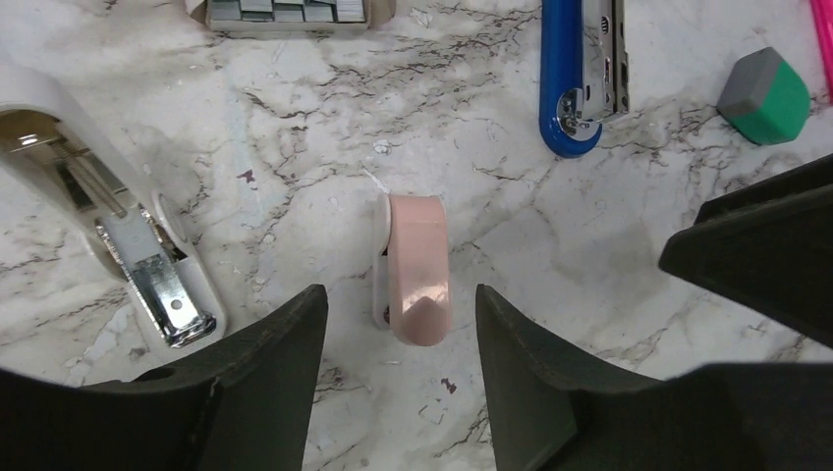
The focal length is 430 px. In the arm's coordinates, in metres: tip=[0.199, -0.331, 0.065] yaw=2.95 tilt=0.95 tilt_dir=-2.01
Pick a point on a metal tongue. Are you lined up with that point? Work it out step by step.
Metal tongue: pixel (161, 285)
Where the gripper would land if it went straight down: (383, 289)
Error right in the image ≈ -0.081 m
Error up in the image ≈ 0.004 m
Image right, in the arm's axes = (cos(yaw), sin(yaw)) = (cos(2.95), sin(2.95)) = (-0.982, 0.190)
Image up, in the arm's axes = (-sin(yaw), cos(yaw)) = (-0.190, -0.982)
Move = error right × image right + error up × image up = -0.081 × (-0.982, 0.190) + 0.004 × (-0.190, -0.982) = (0.079, -0.019) m
Goal = tip + move = (0.199, -0.331) + (0.079, -0.019) = (0.278, -0.350) m
Length of the move = √(0.079² + (-0.019)²) = 0.081 m
Lined up (within 0.02 m)? 0.081 ≥ 0.02, so no
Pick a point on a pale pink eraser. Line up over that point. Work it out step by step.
Pale pink eraser: pixel (417, 270)
Where the gripper would land if it went straight down: (383, 289)
Error right in the image ≈ 0.013 m
Error up in the image ≈ 0.009 m
Image right, in the arm's axes = (cos(yaw), sin(yaw)) = (cos(2.95), sin(2.95)) = (-0.982, 0.190)
Image up, in the arm's axes = (-sin(yaw), cos(yaw)) = (-0.190, -0.982)
Move = error right × image right + error up × image up = 0.013 × (-0.982, 0.190) + 0.009 × (-0.190, -0.982) = (-0.014, -0.006) m
Goal = tip + move = (0.199, -0.331) + (-0.014, -0.006) = (0.185, -0.337) m
Length of the move = √((-0.014)² + (-0.006)²) = 0.015 m
Lined up before moving (within 0.02 m)? 0.015 < 0.02, so yes
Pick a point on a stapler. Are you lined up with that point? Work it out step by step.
Stapler: pixel (575, 88)
Where the gripper would land if it went straight down: (383, 289)
Error right in the image ≈ 0.108 m
Error up in the image ≈ 0.101 m
Image right, in the arm's axes = (cos(yaw), sin(yaw)) = (cos(2.95), sin(2.95)) = (-0.982, 0.190)
Image up, in the arm's axes = (-sin(yaw), cos(yaw)) = (-0.190, -0.982)
Move = error right × image right + error up × image up = 0.108 × (-0.982, 0.190) + 0.101 × (-0.190, -0.982) = (-0.125, -0.079) m
Goal = tip + move = (0.199, -0.331) + (-0.125, -0.079) = (0.074, -0.410) m
Length of the move = √((-0.125)² + (-0.079)²) = 0.148 m
Lined up (within 0.02 m)? 0.148 ≥ 0.02, so no
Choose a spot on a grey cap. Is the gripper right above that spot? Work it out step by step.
Grey cap: pixel (749, 81)
Where the gripper would land if it went straight down: (383, 289)
Error right in the image ≈ 0.234 m
Error up in the image ≈ 0.120 m
Image right, in the arm's axes = (cos(yaw), sin(yaw)) = (cos(2.95), sin(2.95)) = (-0.982, 0.190)
Image up, in the arm's axes = (-sin(yaw), cos(yaw)) = (-0.190, -0.982)
Move = error right × image right + error up × image up = 0.234 × (-0.982, 0.190) + 0.120 × (-0.190, -0.982) = (-0.253, -0.073) m
Goal = tip + move = (0.199, -0.331) + (-0.253, -0.073) = (-0.054, -0.404) m
Length of the move = √((-0.253)² + (-0.073)²) = 0.263 m
Lined up (within 0.02 m)? 0.263 ≥ 0.02, so no
